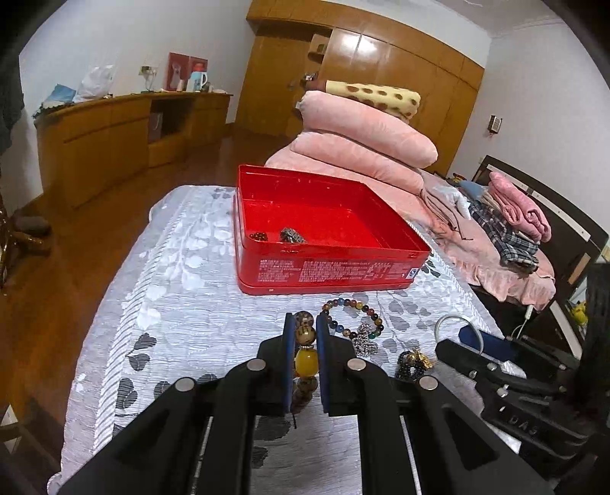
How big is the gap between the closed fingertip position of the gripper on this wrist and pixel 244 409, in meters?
0.08

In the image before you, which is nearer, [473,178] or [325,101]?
[325,101]

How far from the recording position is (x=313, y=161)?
92.6 centimetres

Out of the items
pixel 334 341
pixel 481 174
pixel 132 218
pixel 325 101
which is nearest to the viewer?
pixel 334 341

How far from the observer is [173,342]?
171 mm

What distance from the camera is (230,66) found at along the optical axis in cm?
240.6

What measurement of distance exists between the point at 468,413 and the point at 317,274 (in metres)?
0.21

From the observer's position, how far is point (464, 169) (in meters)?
2.52

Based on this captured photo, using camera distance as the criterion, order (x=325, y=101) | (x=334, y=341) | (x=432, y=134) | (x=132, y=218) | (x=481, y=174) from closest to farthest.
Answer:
1. (x=334, y=341)
2. (x=325, y=101)
3. (x=132, y=218)
4. (x=481, y=174)
5. (x=432, y=134)

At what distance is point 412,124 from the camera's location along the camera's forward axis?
2664 millimetres

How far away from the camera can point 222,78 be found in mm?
2385

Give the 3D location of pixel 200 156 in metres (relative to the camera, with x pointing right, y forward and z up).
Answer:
(-1.000, 1.929, 0.989)

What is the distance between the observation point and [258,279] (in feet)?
0.75

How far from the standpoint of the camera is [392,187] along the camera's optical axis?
0.96m

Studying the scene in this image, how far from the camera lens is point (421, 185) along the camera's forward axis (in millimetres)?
964

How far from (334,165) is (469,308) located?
0.81 meters

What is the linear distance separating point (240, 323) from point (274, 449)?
0.390ft

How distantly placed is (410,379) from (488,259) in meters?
1.00

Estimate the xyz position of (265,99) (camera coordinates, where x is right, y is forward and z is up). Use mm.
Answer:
(-643, 3110, 2597)

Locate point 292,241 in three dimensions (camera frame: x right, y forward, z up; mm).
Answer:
(-16, 295, 23)

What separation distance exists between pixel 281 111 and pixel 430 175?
258.9cm

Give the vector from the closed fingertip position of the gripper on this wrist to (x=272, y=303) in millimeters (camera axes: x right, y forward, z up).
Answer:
(-34, 108, -10)

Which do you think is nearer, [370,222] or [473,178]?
[370,222]

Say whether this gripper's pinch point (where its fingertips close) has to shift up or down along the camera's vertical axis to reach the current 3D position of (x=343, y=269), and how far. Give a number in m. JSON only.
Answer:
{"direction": "up", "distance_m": 0.024}

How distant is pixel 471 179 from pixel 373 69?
1964mm

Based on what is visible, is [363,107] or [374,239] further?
[363,107]

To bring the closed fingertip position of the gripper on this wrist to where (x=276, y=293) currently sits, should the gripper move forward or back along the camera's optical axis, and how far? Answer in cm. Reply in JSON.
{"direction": "forward", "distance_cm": 11.8}
